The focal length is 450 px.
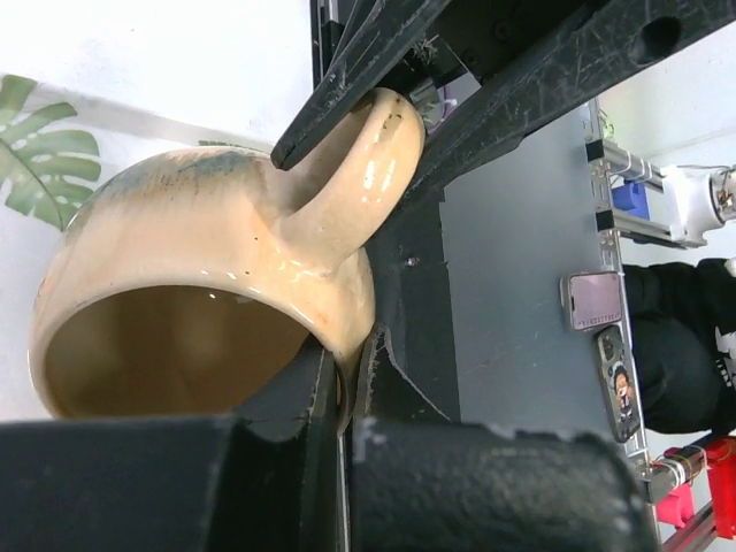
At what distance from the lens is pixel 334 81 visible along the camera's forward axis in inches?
4.22

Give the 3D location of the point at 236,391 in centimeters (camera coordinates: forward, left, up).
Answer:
(16.8, 4.8, -4.1)

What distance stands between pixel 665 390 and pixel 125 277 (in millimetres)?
821

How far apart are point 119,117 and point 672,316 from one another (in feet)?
2.915

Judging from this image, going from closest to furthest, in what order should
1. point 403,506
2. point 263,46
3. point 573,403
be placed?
point 403,506
point 263,46
point 573,403

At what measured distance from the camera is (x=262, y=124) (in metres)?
0.358

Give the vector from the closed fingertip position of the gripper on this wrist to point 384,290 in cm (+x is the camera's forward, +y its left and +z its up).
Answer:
(26.3, -2.2, 0.9)

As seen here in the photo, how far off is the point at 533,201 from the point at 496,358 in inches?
8.94

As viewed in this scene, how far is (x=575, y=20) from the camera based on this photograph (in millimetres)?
101

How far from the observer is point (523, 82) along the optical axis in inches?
4.09

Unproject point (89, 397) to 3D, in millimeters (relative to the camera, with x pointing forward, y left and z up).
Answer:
(137, 85, -35)

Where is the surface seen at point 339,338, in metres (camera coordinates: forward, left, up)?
(0.113, 0.006, -0.014)

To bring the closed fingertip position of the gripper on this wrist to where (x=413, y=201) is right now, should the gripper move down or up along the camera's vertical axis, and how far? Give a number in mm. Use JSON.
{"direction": "up", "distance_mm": 38}

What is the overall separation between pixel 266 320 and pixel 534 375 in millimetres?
451

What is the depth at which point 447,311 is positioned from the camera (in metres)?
0.462

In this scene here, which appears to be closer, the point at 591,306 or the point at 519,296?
the point at 519,296

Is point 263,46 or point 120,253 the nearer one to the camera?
point 120,253

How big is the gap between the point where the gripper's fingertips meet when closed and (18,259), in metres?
0.210

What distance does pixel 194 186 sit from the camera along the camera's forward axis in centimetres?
11.5

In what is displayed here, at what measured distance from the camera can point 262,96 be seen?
36.2cm

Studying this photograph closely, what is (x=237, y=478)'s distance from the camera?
0.124 ft

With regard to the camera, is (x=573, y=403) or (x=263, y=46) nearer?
(x=263, y=46)

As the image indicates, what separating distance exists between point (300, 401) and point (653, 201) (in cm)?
86.2

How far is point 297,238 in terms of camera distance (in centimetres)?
10.8

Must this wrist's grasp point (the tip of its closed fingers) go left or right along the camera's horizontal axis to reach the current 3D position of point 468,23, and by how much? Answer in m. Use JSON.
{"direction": "right", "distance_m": 0.036}

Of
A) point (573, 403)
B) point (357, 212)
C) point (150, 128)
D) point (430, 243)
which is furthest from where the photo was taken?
point (573, 403)

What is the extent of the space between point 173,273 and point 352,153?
0.048 m
